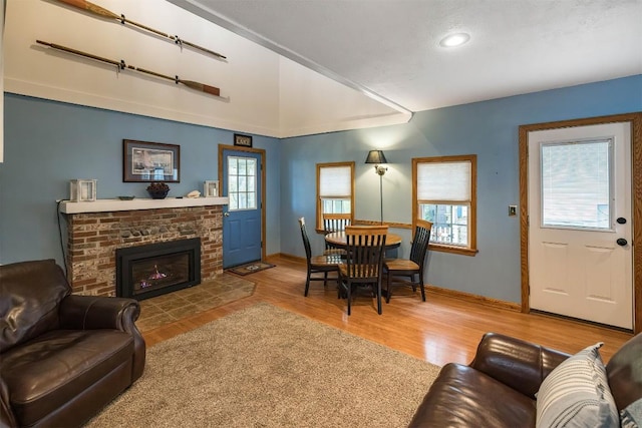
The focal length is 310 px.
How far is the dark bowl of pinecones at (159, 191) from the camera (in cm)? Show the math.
Opposite edges: (146, 189), (169, 189)
Actual size ~ 31.2 cm
Apparent size = 169 - 146 = 23 px
Distance = focal length * actual size / apparent size = 310 * 31.2 / 23 = 420.5 cm
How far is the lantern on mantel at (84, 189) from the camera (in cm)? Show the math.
Opposite edges: (69, 191), (96, 191)
Actual size ~ 30.8 cm
Apparent size = 96 - 69 = 27 px
Distance = focal length * actual size / apparent size = 310 * 30.8 / 27 = 353.6 cm
